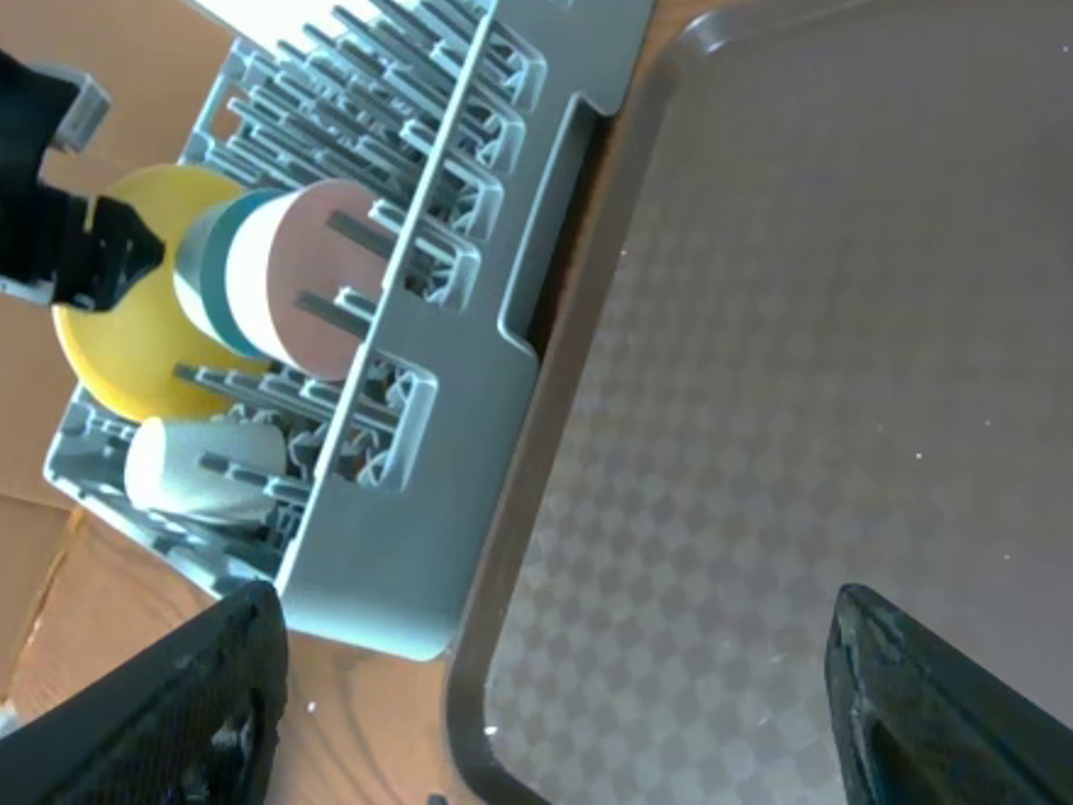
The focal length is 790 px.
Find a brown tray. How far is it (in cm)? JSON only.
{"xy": [935, 374], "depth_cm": 28.0}
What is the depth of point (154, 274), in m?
0.527
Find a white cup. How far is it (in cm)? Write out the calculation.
Pixel: (171, 486)
Edge pixels: (202, 518), (208, 423)
Size in pixels = √((208 − 202)² + (518 − 423)²) = 95 px
True size ≈ 6.2 cm
Distance from the camera = focal length × true size / size in pixels = 790 × 6.2 / 95 = 51.6 cm
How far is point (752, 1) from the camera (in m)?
0.408
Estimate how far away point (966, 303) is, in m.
0.280
